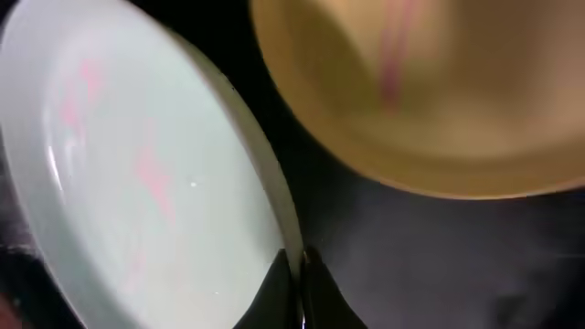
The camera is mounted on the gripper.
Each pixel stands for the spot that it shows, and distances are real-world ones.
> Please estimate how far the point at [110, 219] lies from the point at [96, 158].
32 mm.
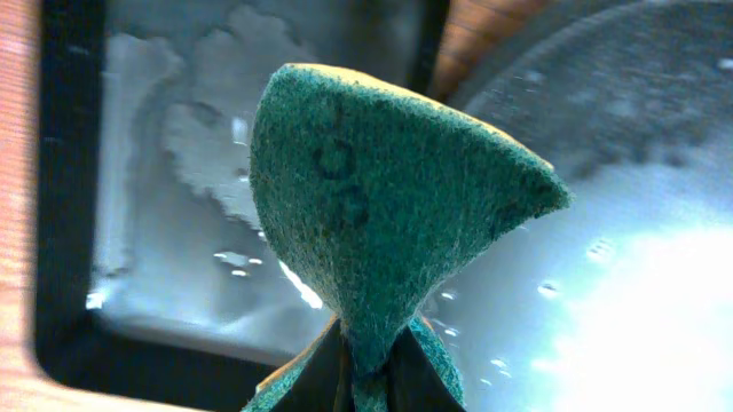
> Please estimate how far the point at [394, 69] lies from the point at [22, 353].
308 mm.
